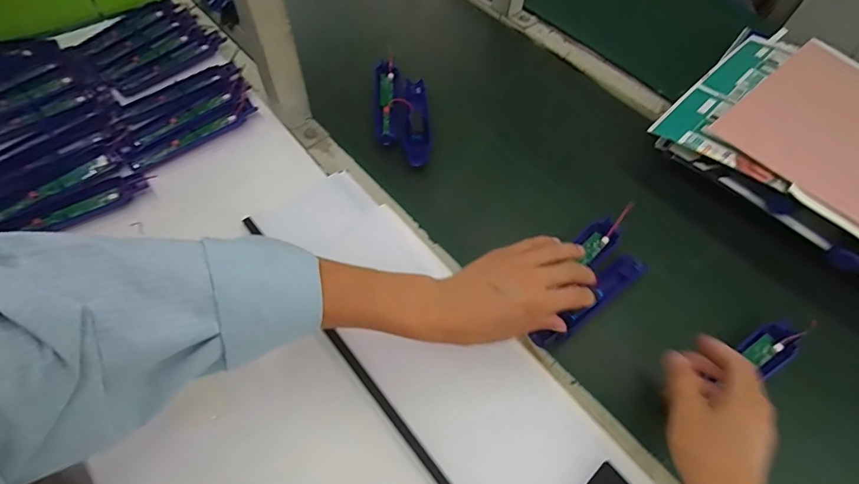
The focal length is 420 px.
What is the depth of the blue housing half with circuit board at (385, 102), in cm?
61.5
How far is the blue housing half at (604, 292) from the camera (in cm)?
46.4
